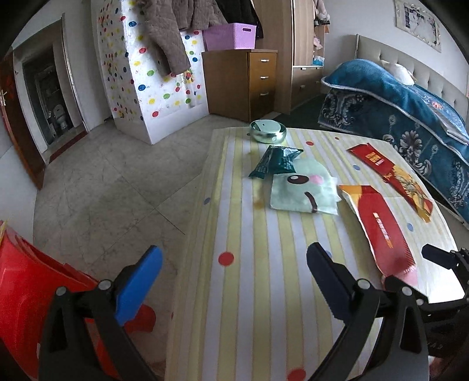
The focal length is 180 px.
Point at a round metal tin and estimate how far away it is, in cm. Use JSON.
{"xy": [268, 130], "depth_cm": 29.3}
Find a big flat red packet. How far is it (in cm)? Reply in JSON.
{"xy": [381, 226], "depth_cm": 16.5}
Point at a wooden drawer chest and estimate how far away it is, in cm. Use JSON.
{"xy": [243, 82], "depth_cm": 109.0}
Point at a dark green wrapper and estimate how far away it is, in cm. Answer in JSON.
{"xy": [275, 161], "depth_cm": 22.7}
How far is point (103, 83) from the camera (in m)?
1.11
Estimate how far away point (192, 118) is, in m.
1.36
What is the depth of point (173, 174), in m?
0.95
